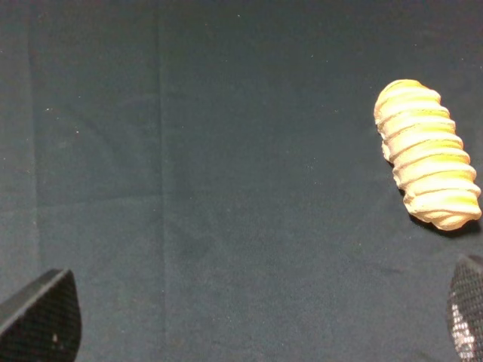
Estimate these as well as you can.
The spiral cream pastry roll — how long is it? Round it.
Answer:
6 inches.
